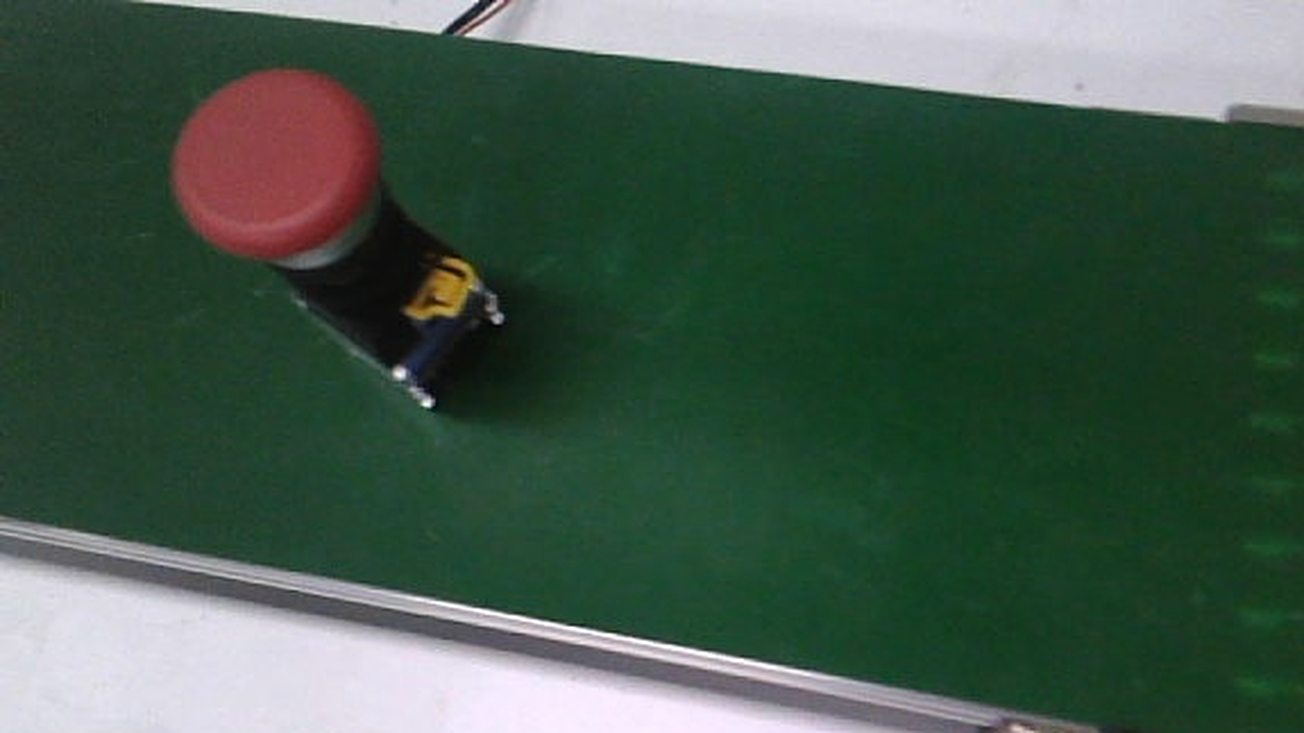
<question>Tell me how wide the red button is. Answer in inches. Just the number.</question>
<answer>1.4</answer>
